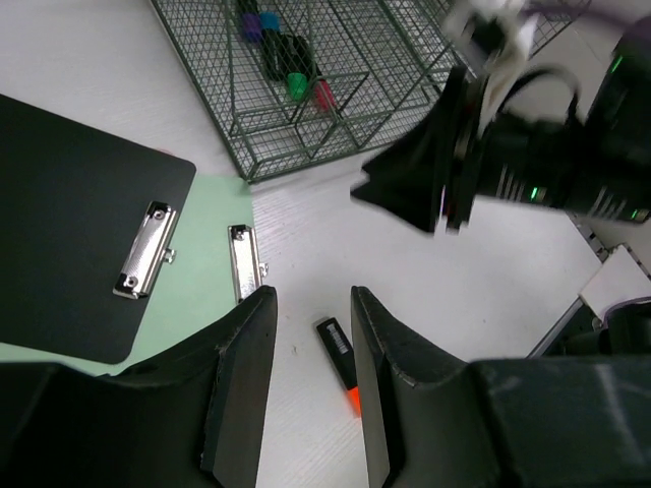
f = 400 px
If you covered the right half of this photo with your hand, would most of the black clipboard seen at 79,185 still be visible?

yes

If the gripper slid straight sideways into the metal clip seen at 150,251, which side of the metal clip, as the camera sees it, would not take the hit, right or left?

left

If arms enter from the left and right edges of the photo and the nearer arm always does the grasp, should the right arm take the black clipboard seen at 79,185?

no

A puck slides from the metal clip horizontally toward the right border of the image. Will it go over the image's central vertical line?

yes

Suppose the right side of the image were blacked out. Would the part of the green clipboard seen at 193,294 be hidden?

no

